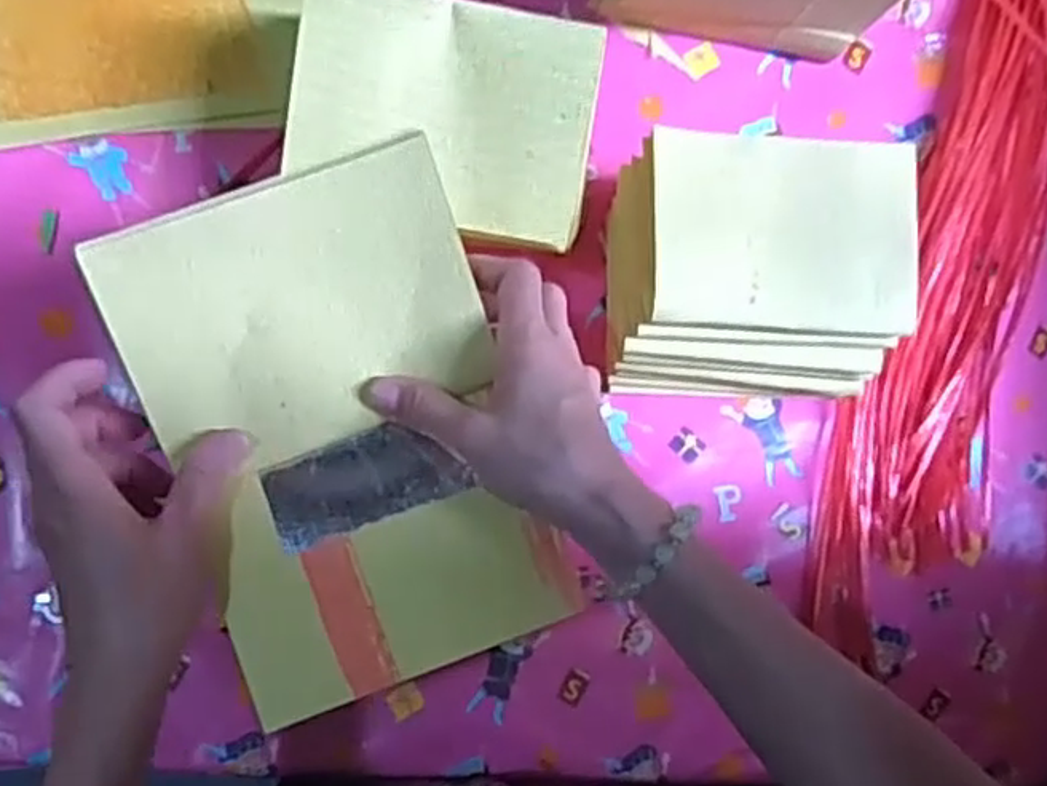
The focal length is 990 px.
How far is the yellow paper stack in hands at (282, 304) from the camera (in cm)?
44.1
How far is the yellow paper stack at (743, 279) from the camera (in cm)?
59.9
